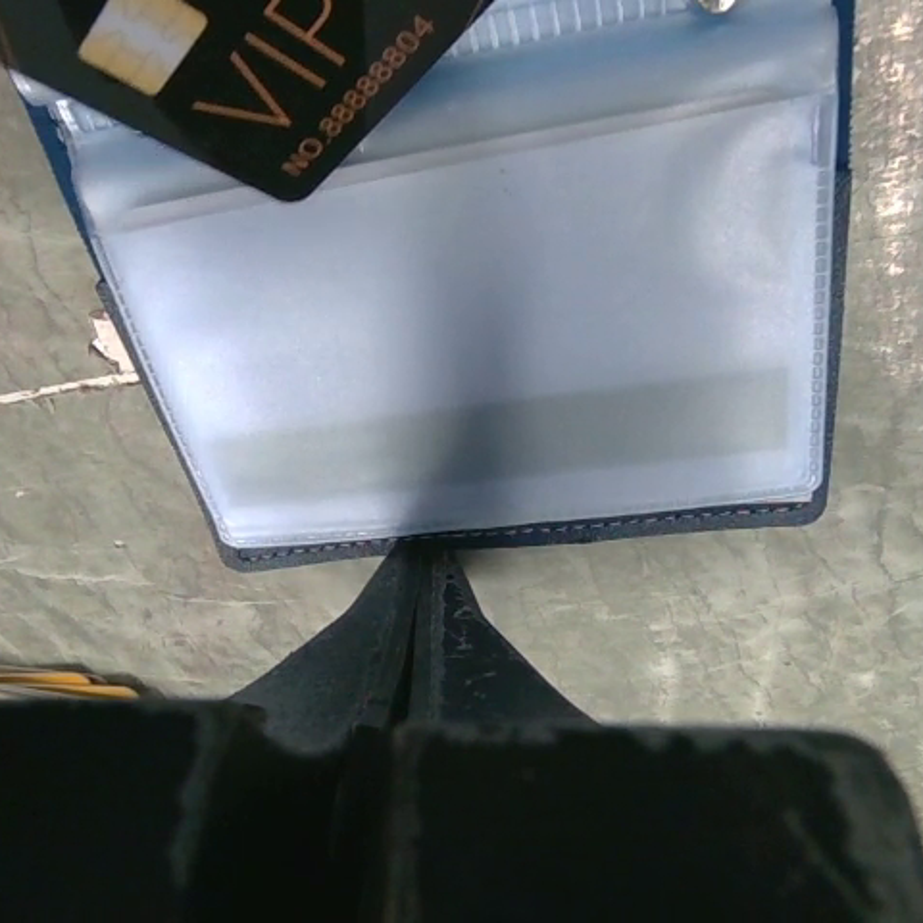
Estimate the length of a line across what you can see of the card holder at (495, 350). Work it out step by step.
Actual size ≈ 9.8 cm
Edges: (111, 306), (841, 247)
Size in pixels = sqrt((841 - 111)^2 + (306 - 247)^2) = 732 px
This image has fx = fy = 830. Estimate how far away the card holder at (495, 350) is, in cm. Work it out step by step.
Depth = focal length * actual size / size in pixels = 830 * 9.8 / 732 = 11.1 cm
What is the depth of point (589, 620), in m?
0.16
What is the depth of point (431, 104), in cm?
9.7
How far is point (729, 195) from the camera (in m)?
0.10
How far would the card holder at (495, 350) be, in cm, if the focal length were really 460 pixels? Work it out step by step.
Depth = focal length * actual size / size in pixels = 460 * 9.8 / 732 = 6.2 cm
